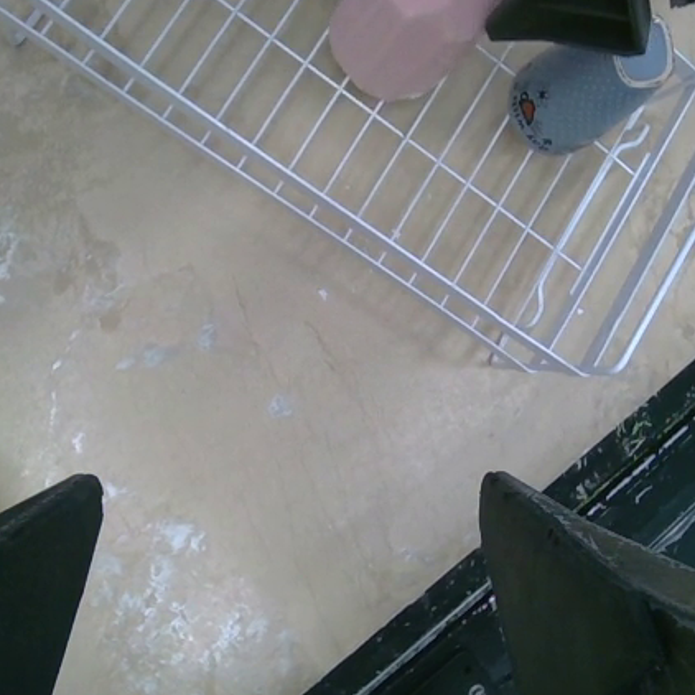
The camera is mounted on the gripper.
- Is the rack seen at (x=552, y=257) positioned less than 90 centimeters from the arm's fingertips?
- yes
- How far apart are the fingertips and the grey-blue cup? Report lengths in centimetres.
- 34.9 centimeters
